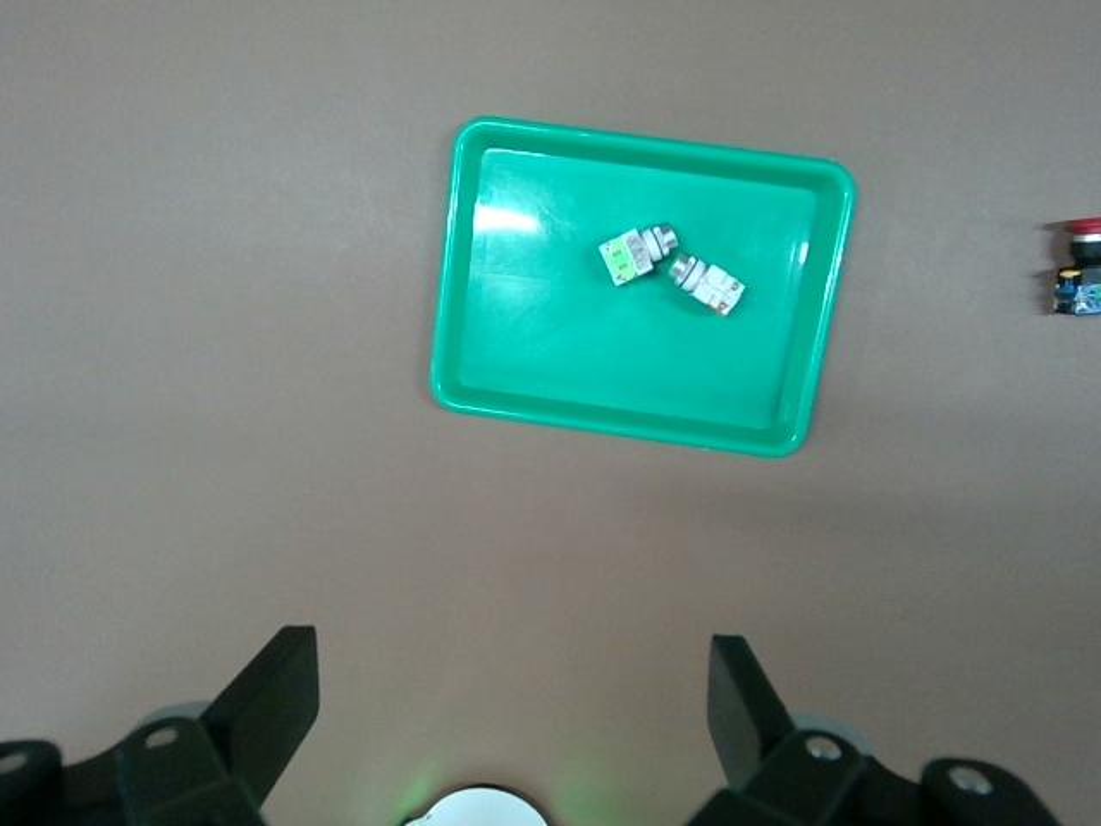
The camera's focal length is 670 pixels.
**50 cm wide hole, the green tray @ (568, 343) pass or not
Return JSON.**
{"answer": true}

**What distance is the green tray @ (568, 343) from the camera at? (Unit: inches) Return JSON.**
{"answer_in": 24.0}

